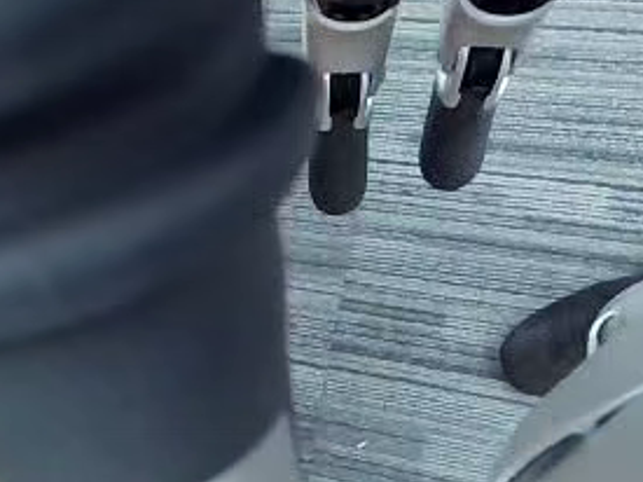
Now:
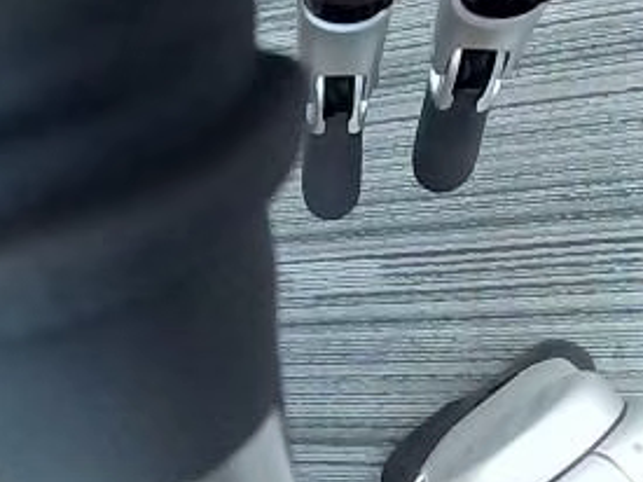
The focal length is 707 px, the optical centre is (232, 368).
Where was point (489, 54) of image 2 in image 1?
on the gripper
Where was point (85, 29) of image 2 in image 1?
on the gripper
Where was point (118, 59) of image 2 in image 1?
on the gripper
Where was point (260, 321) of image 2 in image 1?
on the gripper
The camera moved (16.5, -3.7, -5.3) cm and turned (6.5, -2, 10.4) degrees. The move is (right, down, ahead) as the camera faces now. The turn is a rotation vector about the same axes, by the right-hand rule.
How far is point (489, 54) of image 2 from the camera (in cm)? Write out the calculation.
In image 1: it moves with the camera, so can't triangulate
Depth by eye ≈ 15.8 cm
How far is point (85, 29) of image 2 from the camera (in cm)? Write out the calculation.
In image 1: it moves with the camera, so can't triangulate
Depth by eye ≈ 4.1 cm
